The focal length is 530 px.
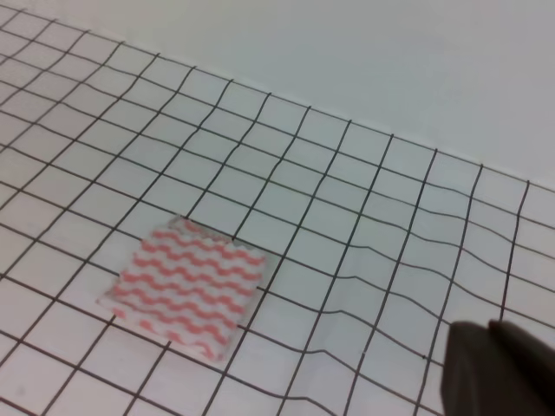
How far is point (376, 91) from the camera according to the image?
537 mm

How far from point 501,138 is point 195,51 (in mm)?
336

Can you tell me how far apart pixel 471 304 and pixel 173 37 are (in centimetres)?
41.5

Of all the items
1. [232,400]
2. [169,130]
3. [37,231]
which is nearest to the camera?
[232,400]

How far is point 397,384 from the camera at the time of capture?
1.278ft

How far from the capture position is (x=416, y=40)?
48.1cm

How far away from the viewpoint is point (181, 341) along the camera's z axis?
38.9 centimetres

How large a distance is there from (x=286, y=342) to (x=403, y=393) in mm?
92

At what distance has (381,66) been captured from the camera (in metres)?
0.514

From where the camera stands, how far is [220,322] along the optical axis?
1.310 ft

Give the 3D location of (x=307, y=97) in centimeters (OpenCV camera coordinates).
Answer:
(4.3, -13.8, 57.6)

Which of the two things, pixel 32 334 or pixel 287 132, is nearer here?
pixel 32 334

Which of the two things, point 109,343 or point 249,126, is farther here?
point 249,126

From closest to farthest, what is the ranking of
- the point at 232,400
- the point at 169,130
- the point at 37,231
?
the point at 232,400
the point at 37,231
the point at 169,130

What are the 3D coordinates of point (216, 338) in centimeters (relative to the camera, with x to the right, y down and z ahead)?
(-3.8, 8.5, 39.2)

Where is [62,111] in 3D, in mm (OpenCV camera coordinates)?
(-207, -114, 537)

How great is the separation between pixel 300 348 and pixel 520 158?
1.008ft

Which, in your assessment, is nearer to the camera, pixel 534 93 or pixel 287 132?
pixel 534 93

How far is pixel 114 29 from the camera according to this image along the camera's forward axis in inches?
24.18

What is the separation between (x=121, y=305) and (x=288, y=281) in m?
0.133

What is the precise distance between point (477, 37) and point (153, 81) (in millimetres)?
332

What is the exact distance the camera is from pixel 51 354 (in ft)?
1.228

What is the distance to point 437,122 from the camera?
0.536 m
